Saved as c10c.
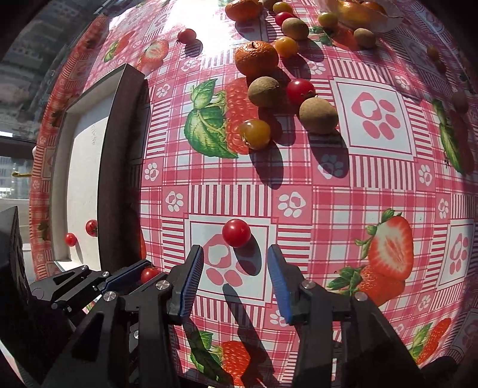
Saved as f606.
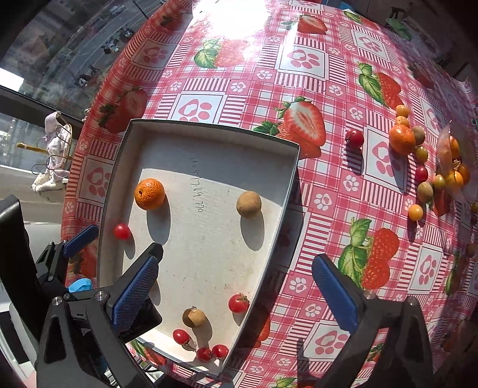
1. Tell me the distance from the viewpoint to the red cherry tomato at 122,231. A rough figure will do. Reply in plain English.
The red cherry tomato at 122,231 is at a depth of 8 inches.
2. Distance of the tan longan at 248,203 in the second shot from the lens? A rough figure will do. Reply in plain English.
From where the picture was taken, the tan longan at 248,203 in the second shot is about 7 inches away.
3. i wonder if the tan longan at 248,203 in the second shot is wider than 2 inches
No
